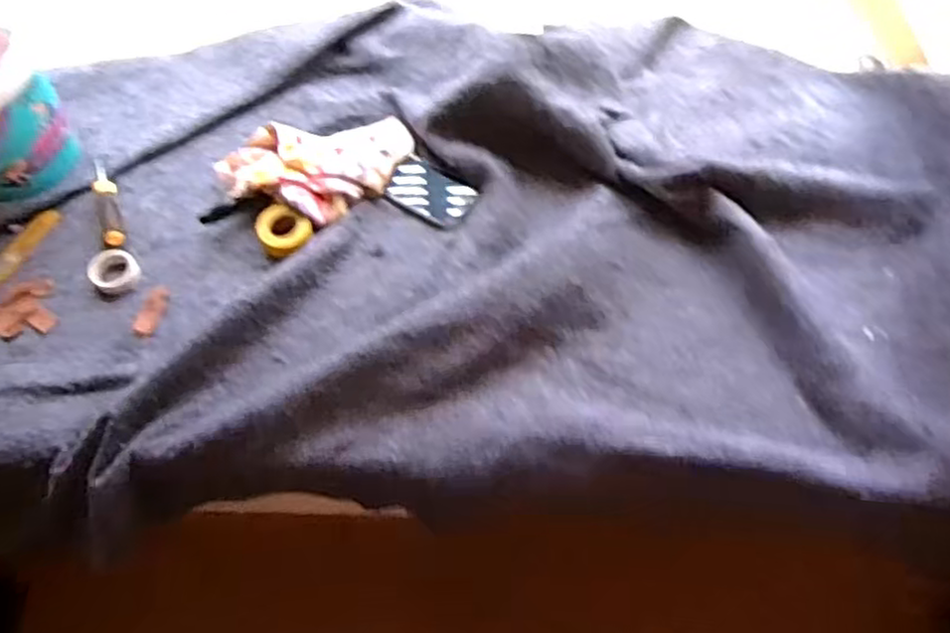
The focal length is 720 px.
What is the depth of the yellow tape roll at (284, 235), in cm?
95.6
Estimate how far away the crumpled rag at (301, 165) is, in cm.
99.4
